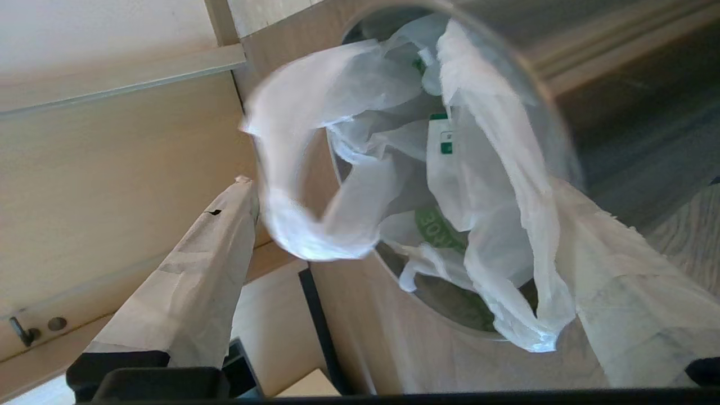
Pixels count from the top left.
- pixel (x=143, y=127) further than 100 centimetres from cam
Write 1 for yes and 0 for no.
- 1
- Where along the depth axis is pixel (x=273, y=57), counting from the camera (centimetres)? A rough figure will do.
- 111 centimetres
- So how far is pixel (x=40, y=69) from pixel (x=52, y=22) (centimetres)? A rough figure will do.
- 14 centimetres
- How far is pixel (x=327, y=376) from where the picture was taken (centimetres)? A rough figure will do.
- 187 centimetres
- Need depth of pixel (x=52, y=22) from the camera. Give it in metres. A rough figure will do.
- 1.07 metres
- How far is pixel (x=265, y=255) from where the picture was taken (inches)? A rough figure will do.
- 65 inches
